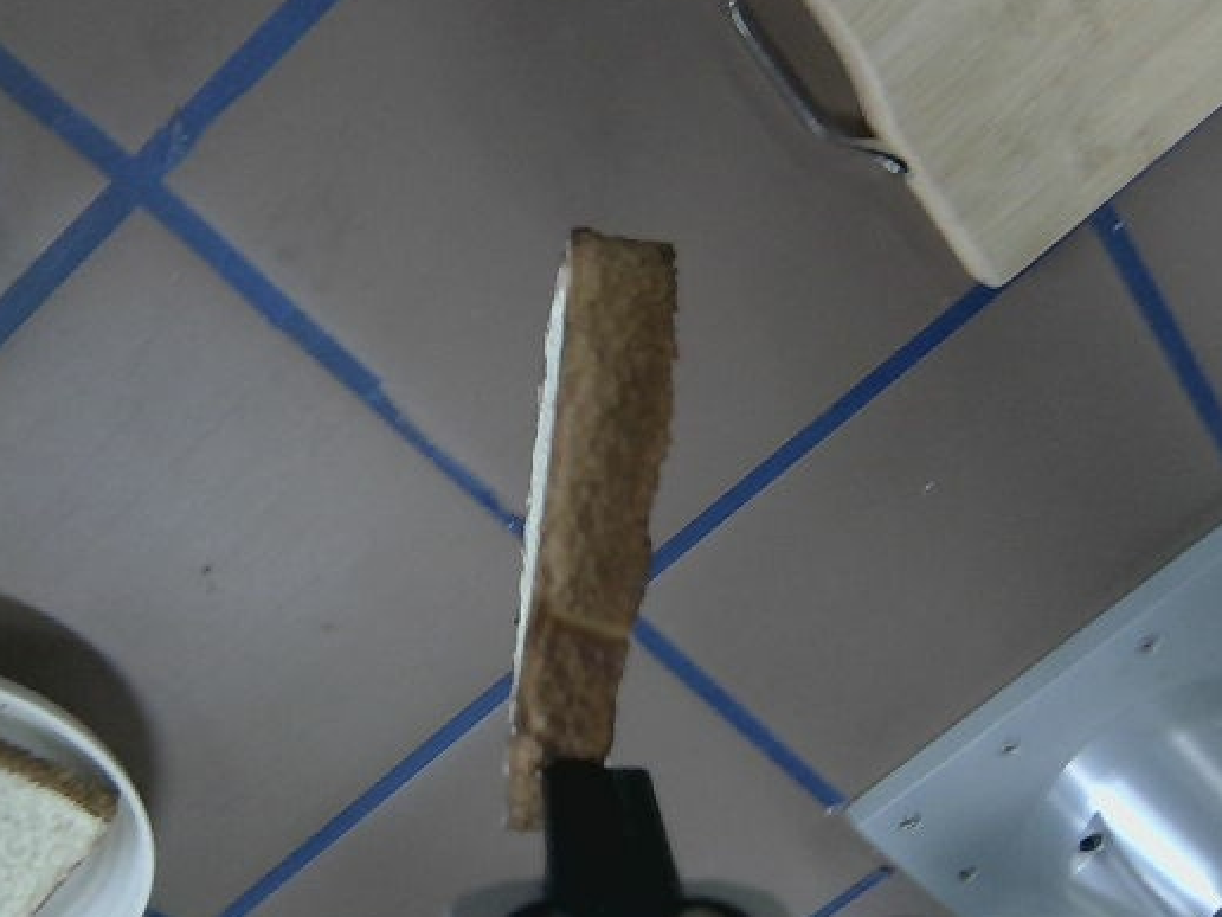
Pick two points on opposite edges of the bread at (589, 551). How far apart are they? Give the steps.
True size: about 7.5 cm
Opposite edges: (566, 757), (624, 239)
Size in the image = sqrt((624 - 566)^2 + (757 - 239)^2) = 521 px
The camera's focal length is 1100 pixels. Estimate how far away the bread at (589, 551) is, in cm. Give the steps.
Depth = focal length * true size / size in the image = 1100 * 7.5 / 521 = 15.8 cm
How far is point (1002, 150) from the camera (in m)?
0.368
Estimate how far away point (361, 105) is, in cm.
33.5
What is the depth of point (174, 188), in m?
0.335
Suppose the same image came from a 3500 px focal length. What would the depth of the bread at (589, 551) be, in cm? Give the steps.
Depth = focal length * true size / size in the image = 3500 * 7.5 / 521 = 50.4 cm
